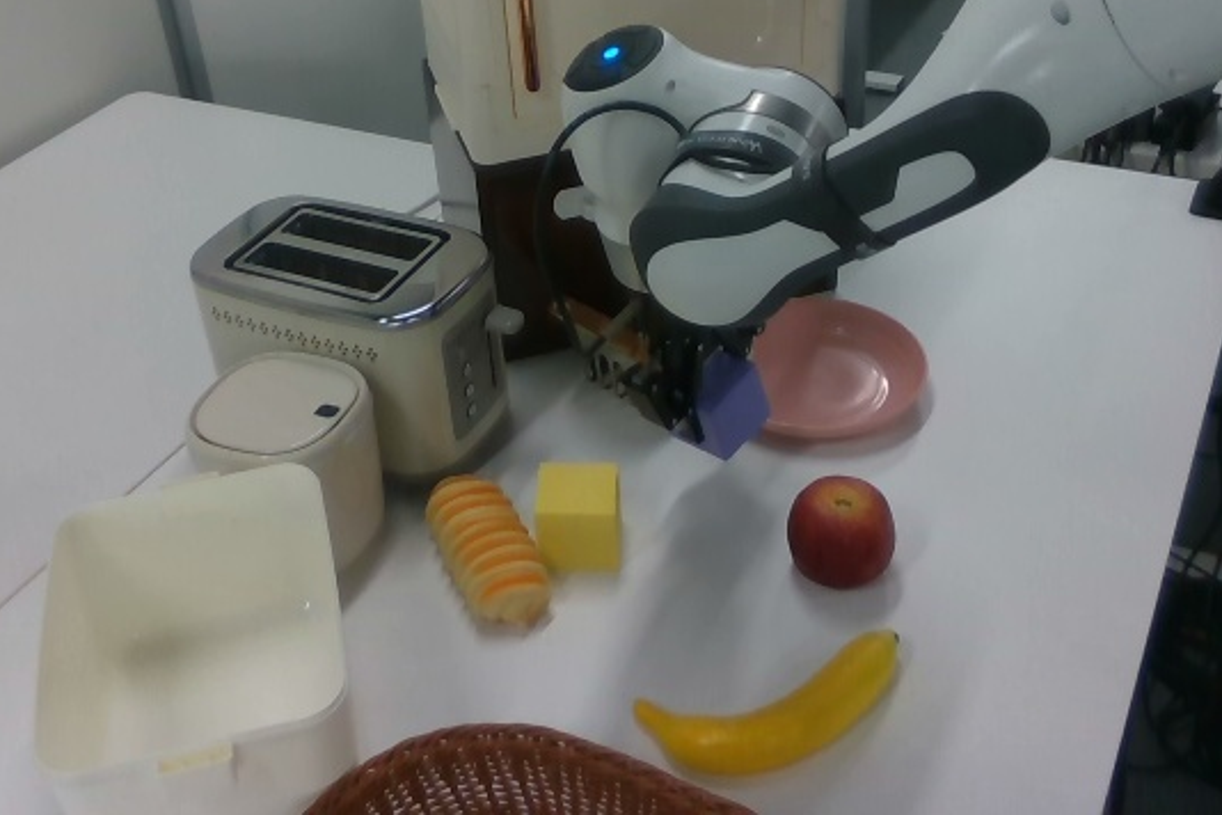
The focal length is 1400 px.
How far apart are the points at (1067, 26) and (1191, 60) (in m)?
0.06
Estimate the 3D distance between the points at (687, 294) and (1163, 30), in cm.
28.7
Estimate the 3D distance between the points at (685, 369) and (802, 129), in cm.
25.9
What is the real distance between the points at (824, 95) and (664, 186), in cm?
12.3
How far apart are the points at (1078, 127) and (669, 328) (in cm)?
36.8
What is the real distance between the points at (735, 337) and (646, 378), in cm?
8.8
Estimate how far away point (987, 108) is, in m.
0.68
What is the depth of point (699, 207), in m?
0.79
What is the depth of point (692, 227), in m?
0.79
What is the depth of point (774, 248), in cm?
77.2
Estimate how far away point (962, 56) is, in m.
0.69
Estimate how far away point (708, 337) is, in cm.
104.3
